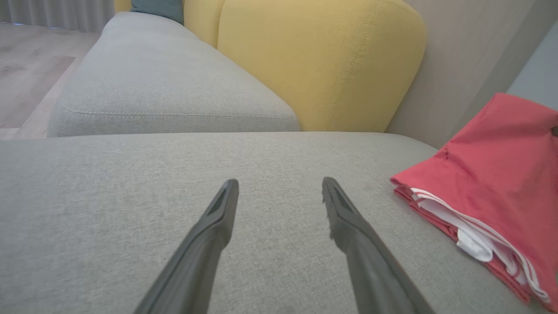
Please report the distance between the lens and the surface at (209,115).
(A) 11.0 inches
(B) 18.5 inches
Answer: B
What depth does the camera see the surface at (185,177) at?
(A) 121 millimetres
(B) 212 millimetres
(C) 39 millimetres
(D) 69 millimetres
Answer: B
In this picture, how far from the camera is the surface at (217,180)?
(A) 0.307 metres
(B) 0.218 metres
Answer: B
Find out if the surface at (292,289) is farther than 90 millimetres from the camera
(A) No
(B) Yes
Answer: B
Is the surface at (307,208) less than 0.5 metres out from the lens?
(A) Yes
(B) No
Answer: A
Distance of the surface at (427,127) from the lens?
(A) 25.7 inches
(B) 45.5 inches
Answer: A
